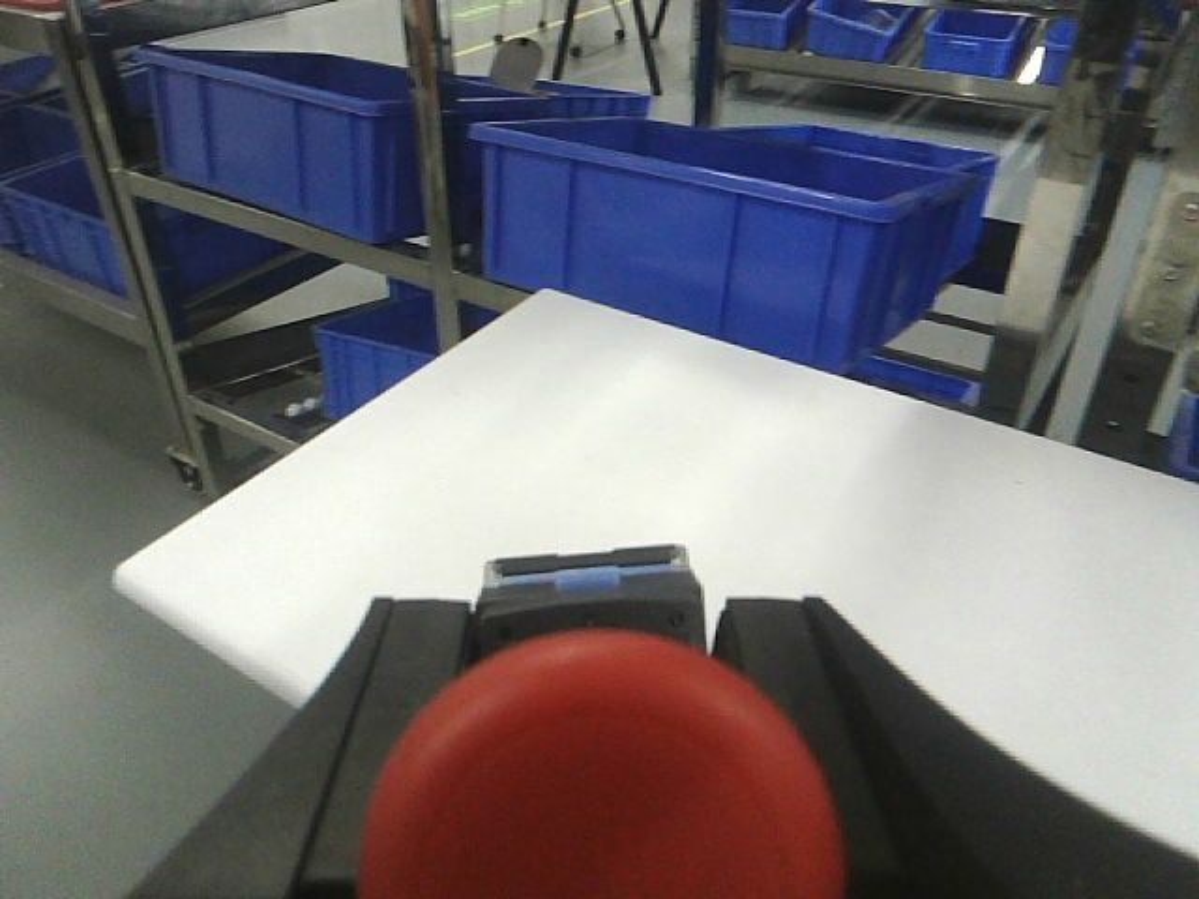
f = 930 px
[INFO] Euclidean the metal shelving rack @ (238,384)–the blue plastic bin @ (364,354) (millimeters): 374
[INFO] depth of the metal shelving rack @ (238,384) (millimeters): 1758
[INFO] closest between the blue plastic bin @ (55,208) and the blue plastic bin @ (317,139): blue plastic bin @ (317,139)
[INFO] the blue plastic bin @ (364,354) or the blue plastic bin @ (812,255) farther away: blue plastic bin @ (364,354)
